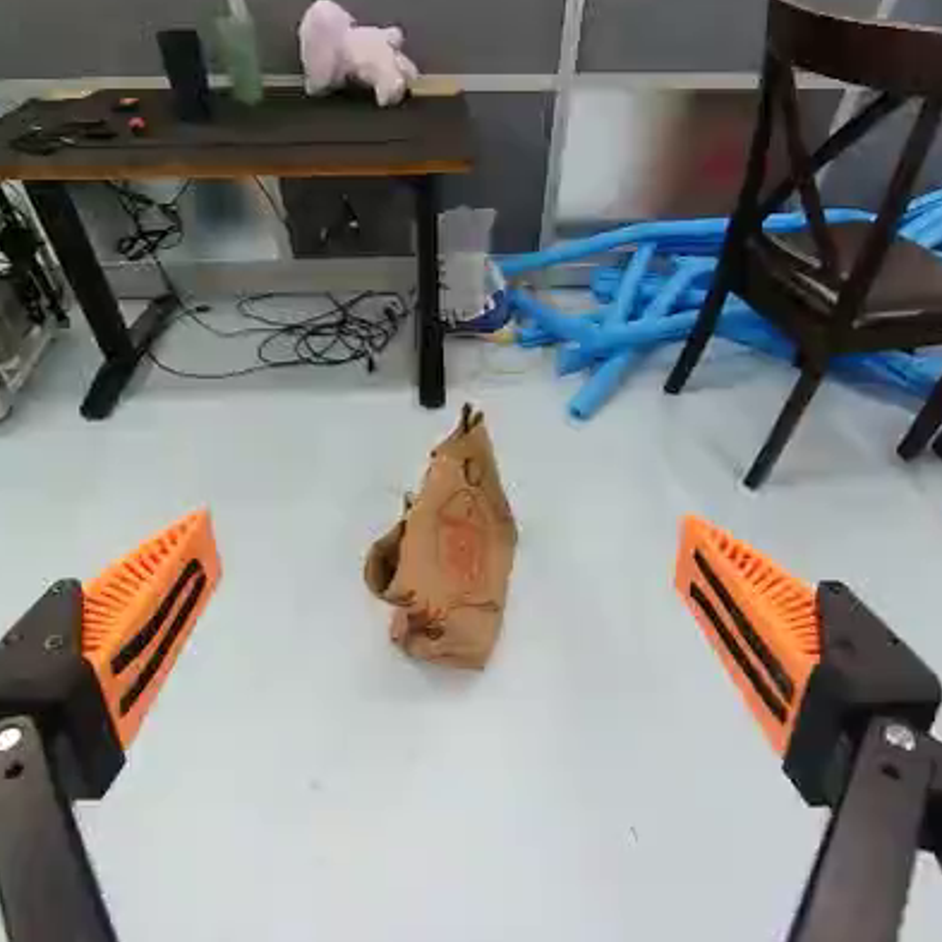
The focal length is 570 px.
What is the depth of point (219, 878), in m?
0.79
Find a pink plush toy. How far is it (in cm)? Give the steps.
Pixel: (343, 51)
Edges: (301, 44), (414, 63)
Size in the image = √((414 - 301)² + (63 - 44)²) = 115 px
Physical size ≈ 28.4 cm
Distance from the camera = focal length · physical size / size in the image = 570 · 28.4 / 115 = 140.8 cm
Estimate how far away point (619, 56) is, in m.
1.60
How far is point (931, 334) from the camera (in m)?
1.12
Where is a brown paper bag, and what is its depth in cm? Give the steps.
Pixel: (439, 566)
Edges: (421, 657), (465, 407)
Size in the image = √((465 - 421)² + (657 - 407)²) = 254 px
Physical size ≈ 43.4 cm
Distance from the camera = focal length · physical size / size in the image = 570 · 43.4 / 254 = 97.4 cm
